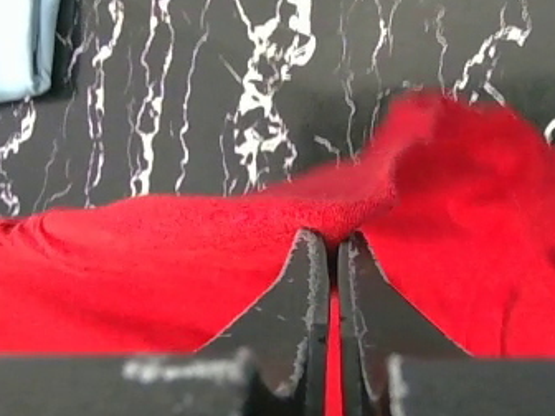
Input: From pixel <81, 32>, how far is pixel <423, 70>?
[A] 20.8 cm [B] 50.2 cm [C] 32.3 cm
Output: [C]
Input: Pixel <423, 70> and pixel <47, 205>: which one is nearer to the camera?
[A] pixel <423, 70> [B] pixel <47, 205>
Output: [A]
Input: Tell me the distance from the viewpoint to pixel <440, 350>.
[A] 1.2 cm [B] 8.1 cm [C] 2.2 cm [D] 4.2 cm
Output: [B]
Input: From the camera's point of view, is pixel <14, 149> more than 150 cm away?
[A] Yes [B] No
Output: [B]
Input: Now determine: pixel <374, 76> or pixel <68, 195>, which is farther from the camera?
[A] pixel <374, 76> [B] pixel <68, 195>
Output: [B]
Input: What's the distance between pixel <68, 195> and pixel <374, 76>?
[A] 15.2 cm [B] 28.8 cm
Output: [B]
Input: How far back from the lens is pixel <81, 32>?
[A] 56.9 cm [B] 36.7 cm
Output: [A]
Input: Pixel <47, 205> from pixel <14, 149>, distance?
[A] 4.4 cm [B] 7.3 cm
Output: [B]
